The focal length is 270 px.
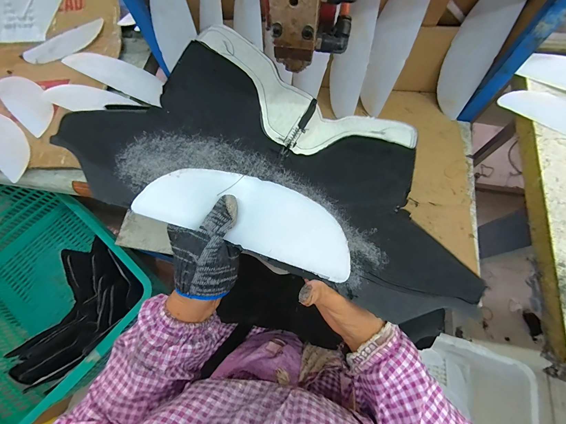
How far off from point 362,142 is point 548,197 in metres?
0.353

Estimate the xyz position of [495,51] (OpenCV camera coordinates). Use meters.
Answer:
(0.360, -0.271, 0.451)

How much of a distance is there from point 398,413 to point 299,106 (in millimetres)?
326

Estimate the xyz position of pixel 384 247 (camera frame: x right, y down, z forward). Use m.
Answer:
(0.097, 0.034, 0.255)

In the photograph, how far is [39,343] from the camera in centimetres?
59.4

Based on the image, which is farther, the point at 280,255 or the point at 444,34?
the point at 444,34

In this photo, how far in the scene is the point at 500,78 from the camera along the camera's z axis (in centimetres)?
46.0

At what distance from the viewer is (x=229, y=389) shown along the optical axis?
27.9cm

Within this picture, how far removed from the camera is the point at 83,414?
0.275m

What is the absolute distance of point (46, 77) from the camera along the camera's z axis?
0.577 m

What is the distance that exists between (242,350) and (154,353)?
0.633 feet

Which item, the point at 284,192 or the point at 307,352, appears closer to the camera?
the point at 284,192

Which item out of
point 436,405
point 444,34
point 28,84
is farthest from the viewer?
point 28,84

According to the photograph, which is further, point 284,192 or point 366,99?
point 366,99

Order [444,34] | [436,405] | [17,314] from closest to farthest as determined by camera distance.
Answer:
1. [436,405]
2. [444,34]
3. [17,314]

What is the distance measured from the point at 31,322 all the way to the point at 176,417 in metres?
0.873

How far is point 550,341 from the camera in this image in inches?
14.89

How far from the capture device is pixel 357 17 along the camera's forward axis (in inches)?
17.83

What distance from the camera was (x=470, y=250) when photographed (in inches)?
18.25

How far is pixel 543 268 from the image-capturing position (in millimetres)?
409

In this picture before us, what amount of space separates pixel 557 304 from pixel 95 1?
1.046 metres

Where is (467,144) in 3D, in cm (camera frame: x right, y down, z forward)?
(36.9, -13.6, 53.5)

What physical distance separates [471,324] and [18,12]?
1663 millimetres
